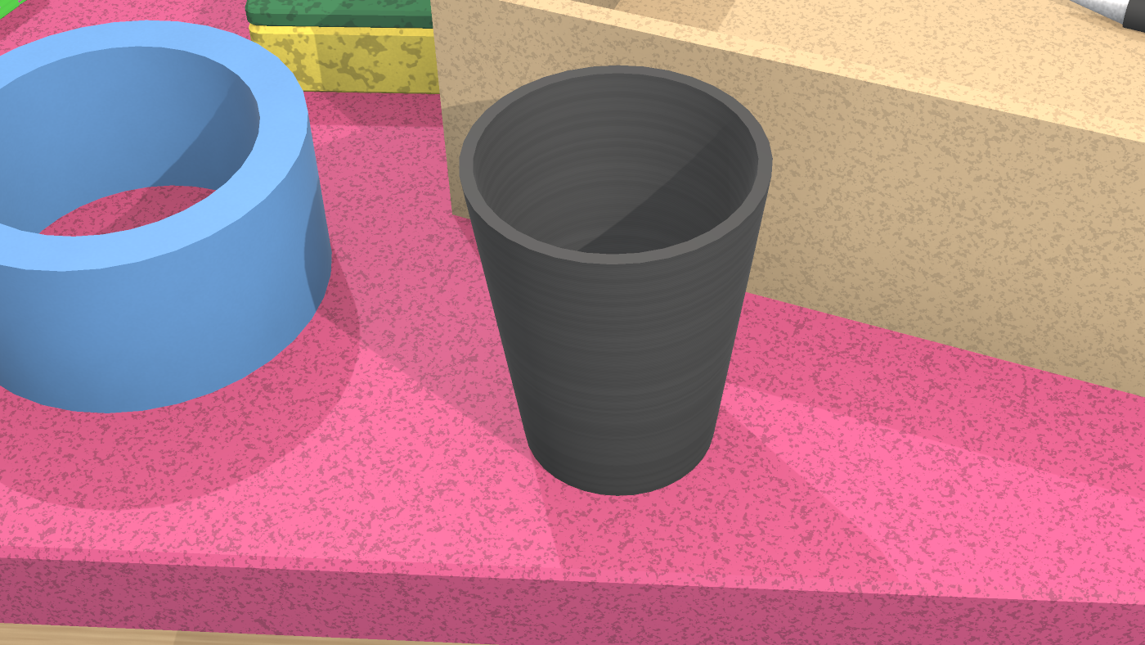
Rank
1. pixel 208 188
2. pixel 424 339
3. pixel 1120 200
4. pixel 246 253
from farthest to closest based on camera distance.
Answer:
pixel 208 188 > pixel 424 339 > pixel 246 253 > pixel 1120 200

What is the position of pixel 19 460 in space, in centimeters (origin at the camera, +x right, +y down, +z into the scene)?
(-13.4, 3.3, 42.3)

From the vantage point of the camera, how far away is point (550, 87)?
38.8 cm

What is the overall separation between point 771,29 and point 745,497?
18.5cm

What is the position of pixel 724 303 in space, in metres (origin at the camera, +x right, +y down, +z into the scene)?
(0.032, -0.004, 0.369)

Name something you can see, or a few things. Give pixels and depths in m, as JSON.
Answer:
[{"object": "cup", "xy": [617, 320], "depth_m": 0.358}]

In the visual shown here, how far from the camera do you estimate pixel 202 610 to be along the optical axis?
413 mm

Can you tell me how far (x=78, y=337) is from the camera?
414mm

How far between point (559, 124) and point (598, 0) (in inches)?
5.80

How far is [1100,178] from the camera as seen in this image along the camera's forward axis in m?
0.389

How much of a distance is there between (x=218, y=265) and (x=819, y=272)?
0.150 meters

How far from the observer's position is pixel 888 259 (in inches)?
16.93

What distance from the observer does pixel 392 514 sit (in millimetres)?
407

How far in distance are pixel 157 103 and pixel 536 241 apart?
0.170m

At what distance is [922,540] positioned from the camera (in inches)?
15.63

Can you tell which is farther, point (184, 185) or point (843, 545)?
point (184, 185)

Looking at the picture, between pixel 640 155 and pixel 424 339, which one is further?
pixel 424 339

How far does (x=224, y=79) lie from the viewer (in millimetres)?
459
